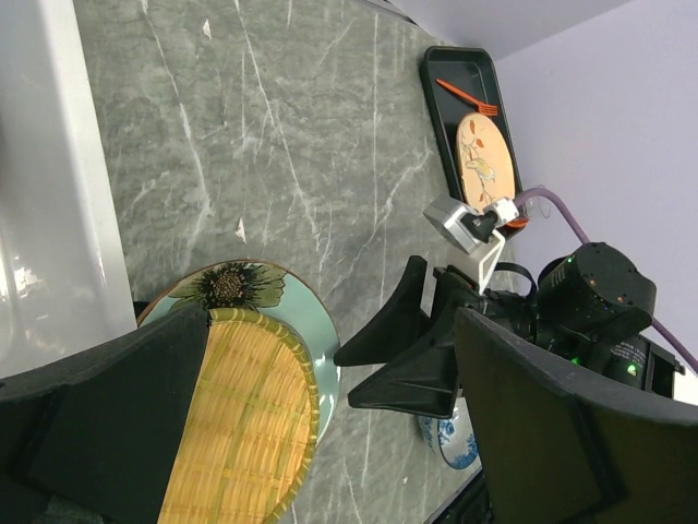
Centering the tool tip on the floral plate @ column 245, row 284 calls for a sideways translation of 8 centimeters to the left.
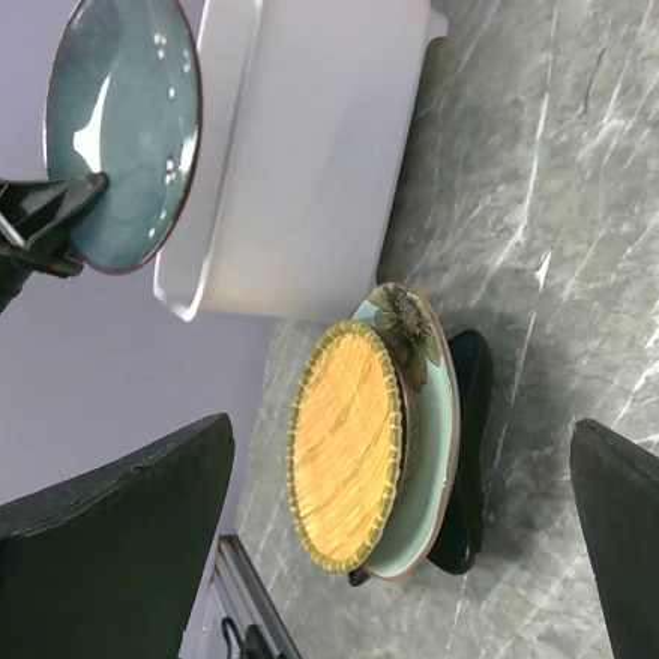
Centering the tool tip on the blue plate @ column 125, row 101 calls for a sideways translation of 22 centimeters to the left.
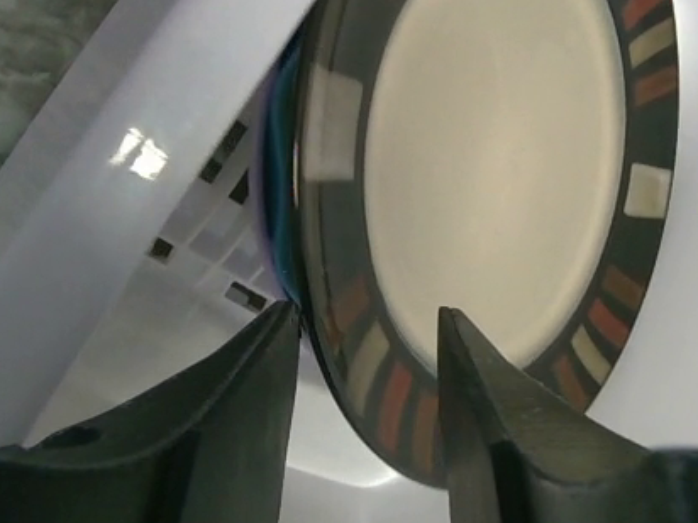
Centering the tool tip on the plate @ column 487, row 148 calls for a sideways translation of 4 centimeters to the right.
